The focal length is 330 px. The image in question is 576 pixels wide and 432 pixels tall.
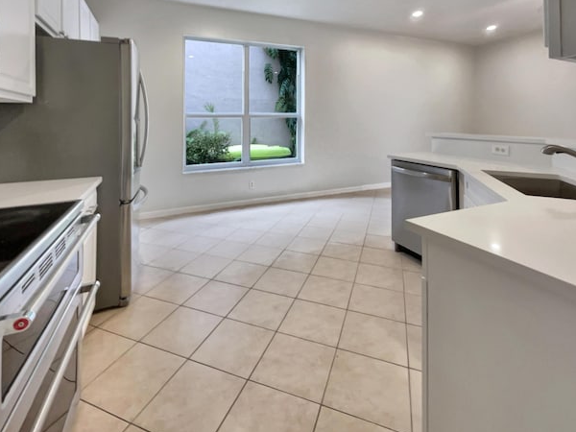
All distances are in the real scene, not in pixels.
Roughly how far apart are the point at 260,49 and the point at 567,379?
214 inches

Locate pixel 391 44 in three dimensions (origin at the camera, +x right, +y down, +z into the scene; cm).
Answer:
(189, -313, 608)

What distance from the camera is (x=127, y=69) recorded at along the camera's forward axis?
2.00 m

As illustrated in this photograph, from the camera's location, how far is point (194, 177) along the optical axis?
4.75 m

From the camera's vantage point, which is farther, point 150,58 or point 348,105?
point 348,105

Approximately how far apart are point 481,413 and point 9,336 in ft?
3.57

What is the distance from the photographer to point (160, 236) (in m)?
3.70

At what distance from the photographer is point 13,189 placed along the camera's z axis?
1644mm

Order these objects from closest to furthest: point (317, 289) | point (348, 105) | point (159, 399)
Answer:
1. point (159, 399)
2. point (317, 289)
3. point (348, 105)

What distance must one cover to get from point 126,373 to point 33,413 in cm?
82

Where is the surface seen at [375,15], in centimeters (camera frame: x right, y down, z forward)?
(133, -303, 504)

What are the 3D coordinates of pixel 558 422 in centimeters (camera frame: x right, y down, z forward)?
(51, 39, 64)

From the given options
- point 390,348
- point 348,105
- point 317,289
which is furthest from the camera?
point 348,105

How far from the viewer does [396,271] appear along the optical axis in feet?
9.08

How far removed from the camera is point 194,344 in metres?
1.84

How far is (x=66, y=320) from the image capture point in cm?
113

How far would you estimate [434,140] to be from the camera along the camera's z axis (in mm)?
3339

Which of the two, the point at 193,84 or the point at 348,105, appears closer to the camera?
the point at 193,84

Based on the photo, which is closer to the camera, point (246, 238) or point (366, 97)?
point (246, 238)

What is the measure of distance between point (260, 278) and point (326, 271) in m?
0.56

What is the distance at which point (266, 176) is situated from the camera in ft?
17.5

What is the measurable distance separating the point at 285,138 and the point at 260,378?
4.54m

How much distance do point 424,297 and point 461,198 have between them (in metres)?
1.75
